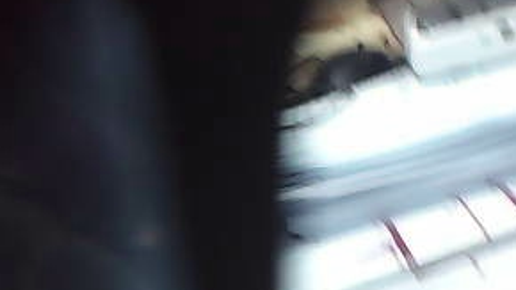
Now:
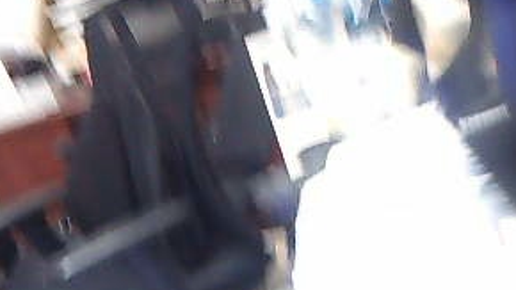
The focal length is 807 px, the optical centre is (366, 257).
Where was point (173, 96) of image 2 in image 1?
hidden
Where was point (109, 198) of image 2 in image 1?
hidden
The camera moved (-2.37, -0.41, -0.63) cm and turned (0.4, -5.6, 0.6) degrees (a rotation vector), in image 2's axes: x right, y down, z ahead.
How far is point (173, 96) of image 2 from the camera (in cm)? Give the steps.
In image 1: hidden, so can't triangulate
Depth by eye ~ 176.5 cm
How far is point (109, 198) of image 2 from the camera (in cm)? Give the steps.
In image 1: hidden, so can't triangulate
Depth by eye ~ 180.7 cm
